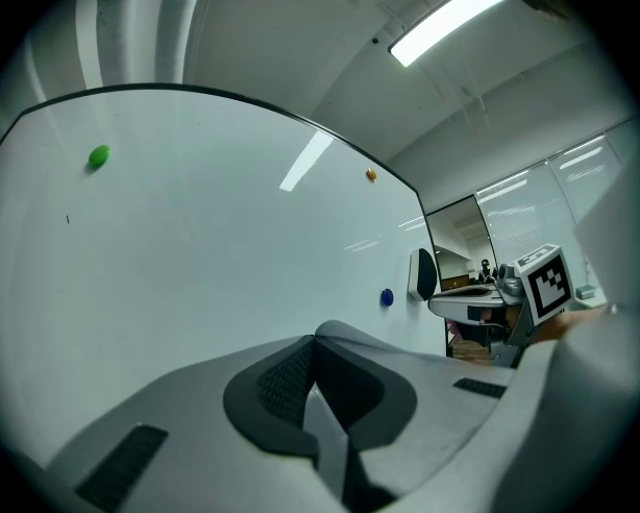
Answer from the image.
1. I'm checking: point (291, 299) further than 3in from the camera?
yes
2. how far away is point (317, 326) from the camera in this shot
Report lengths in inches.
Looks like 6.6in.
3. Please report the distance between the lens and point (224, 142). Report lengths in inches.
6.2in, roughly.
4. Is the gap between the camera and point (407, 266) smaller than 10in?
no
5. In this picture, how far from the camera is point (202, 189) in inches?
About 5.3in.
